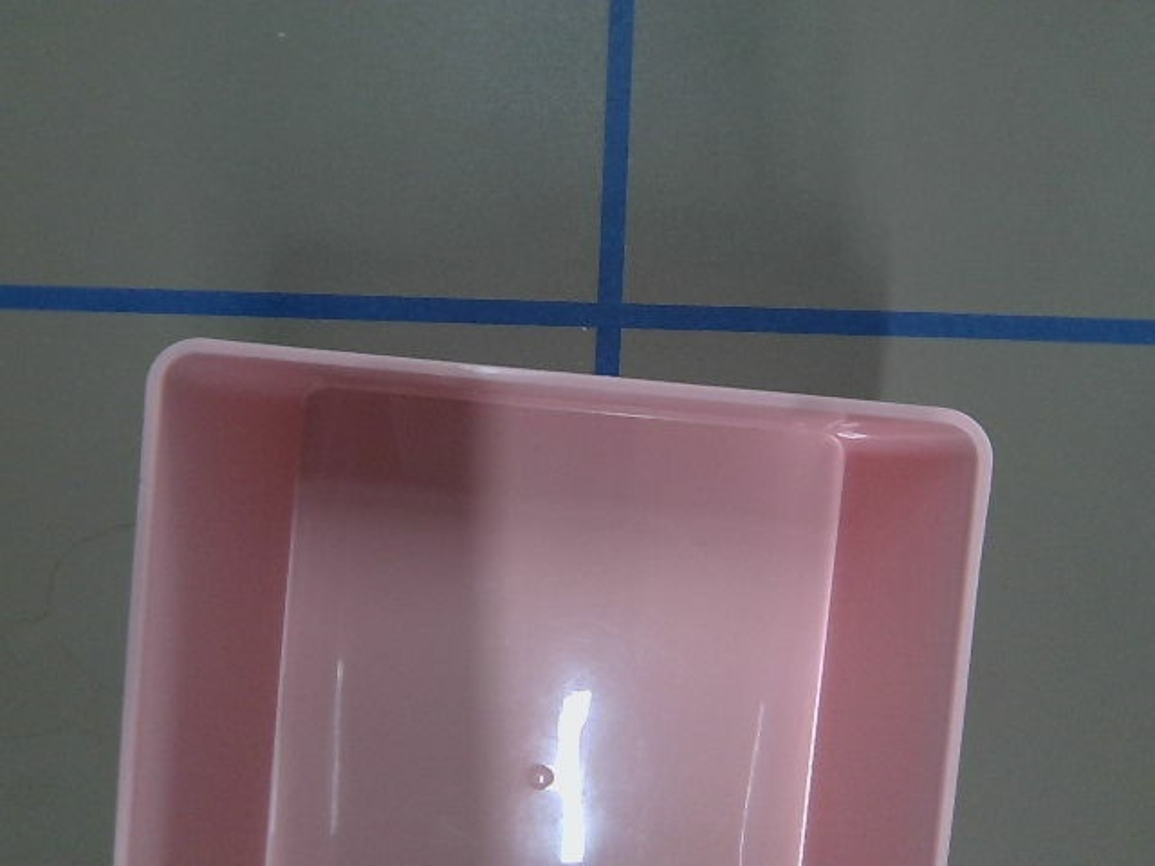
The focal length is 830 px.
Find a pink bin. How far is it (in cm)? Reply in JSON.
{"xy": [466, 614], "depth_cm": 34.1}
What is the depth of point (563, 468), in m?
0.34
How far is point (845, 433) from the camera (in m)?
0.33
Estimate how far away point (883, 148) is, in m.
0.34
